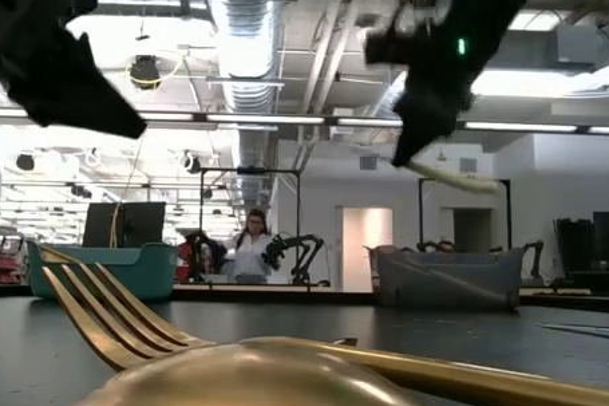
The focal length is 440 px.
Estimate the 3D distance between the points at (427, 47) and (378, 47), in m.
0.04
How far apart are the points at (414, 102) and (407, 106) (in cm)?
0.6
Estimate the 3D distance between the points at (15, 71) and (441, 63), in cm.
32.9
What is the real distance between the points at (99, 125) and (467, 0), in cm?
31.9
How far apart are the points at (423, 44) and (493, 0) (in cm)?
5.8
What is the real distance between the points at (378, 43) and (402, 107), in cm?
7.4
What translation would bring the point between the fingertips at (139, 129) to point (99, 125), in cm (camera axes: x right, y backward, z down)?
-3.5, -0.2, -0.4
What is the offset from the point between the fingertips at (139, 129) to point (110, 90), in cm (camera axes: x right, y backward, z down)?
-1.2, 3.7, -2.1
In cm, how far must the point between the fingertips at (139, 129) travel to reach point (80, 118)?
5.0
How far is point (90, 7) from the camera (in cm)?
36.9
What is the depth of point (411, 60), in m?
0.39
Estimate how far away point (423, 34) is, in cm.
37.5
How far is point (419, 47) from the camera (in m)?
0.38
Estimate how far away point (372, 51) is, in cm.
38.5
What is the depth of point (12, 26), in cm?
25.0
